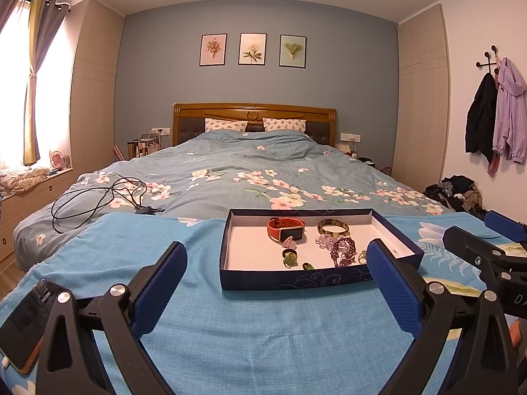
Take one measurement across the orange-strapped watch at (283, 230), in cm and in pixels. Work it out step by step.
True size ≈ 6.3 cm
Edges: (267, 230), (304, 230)
Apparent size = 304 - 267 = 37 px
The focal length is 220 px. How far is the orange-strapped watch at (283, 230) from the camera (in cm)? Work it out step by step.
Depth = focal length × true size / apparent size = 220 × 6.3 / 37 = 37.5 cm
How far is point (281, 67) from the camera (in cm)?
225.2
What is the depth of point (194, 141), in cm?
181.3
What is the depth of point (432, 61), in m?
1.653
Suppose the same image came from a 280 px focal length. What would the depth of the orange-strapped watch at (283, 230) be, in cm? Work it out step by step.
Depth = focal length × true size / apparent size = 280 × 6.3 / 37 = 47.7 cm
